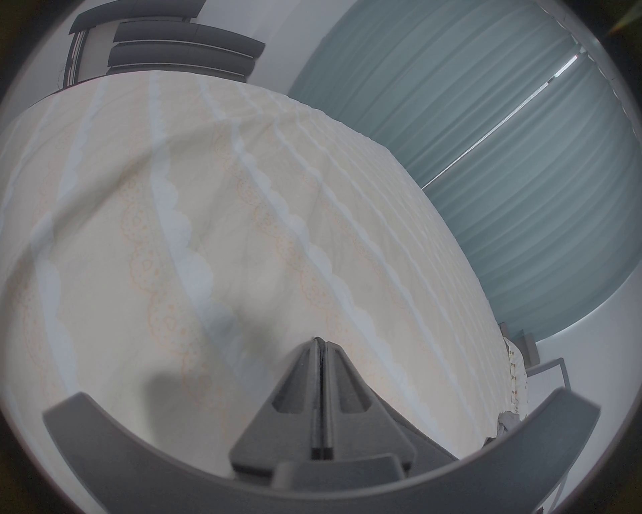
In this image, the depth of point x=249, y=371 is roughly 6.5 cm.
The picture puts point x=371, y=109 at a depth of 104.9 cm.
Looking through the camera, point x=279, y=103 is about 25.8 cm away.
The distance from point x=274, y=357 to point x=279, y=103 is 38.9 cm.
